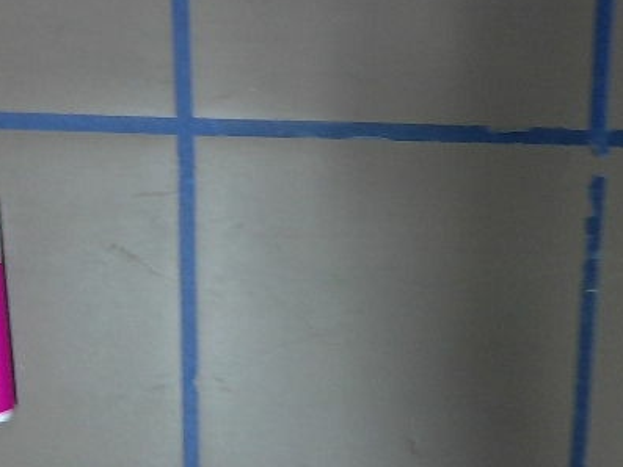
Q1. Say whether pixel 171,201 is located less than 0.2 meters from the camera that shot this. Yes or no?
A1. no

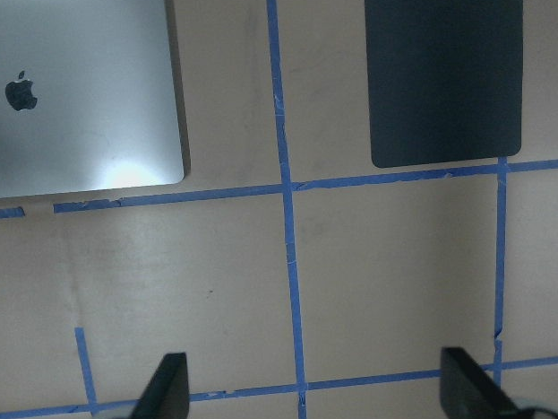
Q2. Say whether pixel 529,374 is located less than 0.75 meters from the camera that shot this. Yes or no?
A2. yes

